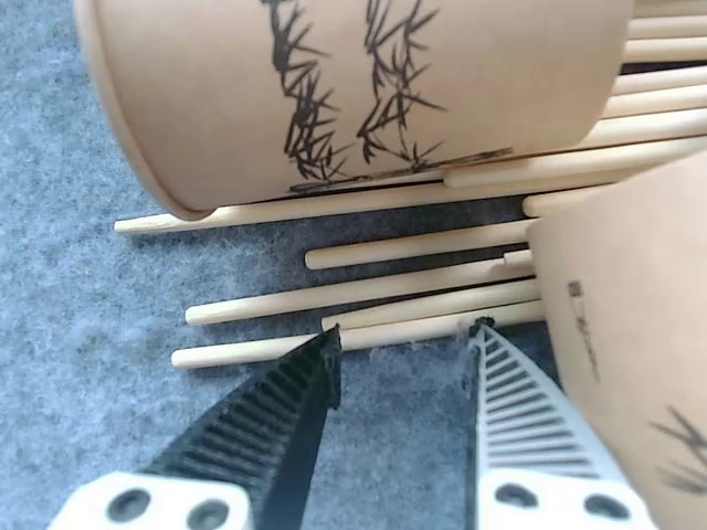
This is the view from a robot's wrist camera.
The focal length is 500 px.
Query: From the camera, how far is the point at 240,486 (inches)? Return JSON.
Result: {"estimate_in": 3.1}
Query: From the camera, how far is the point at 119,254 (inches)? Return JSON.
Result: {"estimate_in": 6.2}
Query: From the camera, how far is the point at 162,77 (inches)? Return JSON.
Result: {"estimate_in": 3.1}
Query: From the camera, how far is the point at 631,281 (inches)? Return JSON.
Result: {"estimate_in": 2.9}
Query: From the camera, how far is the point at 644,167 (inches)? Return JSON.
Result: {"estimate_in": 5.0}
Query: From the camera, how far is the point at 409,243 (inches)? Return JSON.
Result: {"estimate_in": 5.3}
